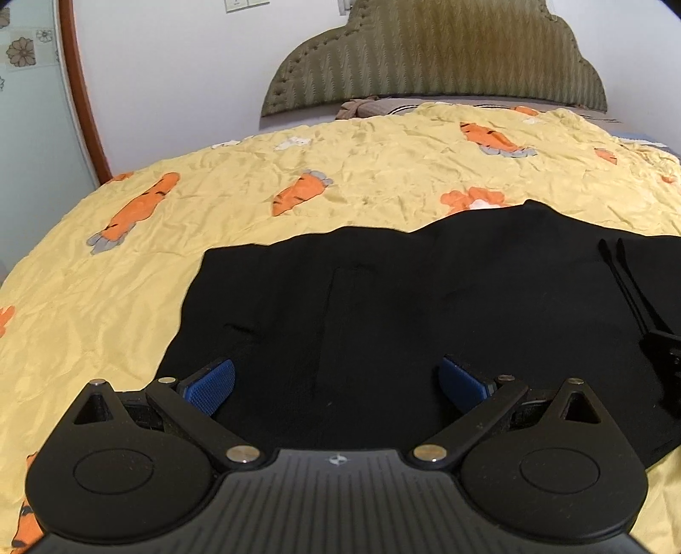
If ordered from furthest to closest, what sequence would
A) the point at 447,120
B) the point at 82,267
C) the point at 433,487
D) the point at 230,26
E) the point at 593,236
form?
the point at 230,26 > the point at 447,120 > the point at 82,267 > the point at 593,236 > the point at 433,487

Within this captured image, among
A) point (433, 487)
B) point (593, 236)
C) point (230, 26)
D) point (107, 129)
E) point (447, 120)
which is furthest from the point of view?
point (107, 129)

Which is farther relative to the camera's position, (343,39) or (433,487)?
(343,39)

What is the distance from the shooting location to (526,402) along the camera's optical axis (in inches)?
3.36

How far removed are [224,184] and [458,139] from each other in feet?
1.247

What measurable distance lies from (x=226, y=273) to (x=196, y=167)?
1.335 ft

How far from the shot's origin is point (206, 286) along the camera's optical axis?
0.656 ft

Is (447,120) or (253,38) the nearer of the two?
(447,120)

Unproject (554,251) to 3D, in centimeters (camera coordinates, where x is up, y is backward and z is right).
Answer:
(2.5, -20.3, 16.6)

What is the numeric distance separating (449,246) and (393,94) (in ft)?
4.116

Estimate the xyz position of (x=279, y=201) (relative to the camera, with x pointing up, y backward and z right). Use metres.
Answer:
(0.089, -0.335, -0.063)

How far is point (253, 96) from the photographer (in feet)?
3.628

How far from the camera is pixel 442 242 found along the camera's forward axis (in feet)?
0.687

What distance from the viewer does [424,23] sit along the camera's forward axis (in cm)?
98.5

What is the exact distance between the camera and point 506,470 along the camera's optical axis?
5.0 cm

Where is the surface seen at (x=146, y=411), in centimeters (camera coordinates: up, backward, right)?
(-4.0, -8.2, -6.0)

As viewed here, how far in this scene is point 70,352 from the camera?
0.184m

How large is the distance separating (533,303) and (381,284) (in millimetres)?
97

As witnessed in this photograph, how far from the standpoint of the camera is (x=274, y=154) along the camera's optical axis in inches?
19.21

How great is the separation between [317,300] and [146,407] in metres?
0.114

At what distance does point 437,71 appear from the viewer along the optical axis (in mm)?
1135

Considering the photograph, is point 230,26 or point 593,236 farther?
point 230,26

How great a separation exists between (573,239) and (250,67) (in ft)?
4.214
